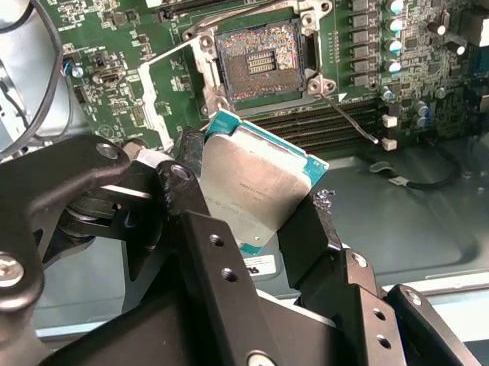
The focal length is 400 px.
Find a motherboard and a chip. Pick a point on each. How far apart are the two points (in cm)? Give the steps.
Motherboard: pixel (274, 43), depth ~ 27.7 cm
Chip: pixel (260, 62), depth ~ 28.4 cm
Difference across the image ~ 1.4 cm
Depth difference = 28.4 - 27.7 = 0.7 cm
Distance = sqrt(difference across the image**2 + depth difference**2) = sqrt(1.4**2 + 0.7**2) = 1.6 cm
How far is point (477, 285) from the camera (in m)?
0.20
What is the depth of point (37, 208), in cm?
7.8
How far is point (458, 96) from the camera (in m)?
0.30
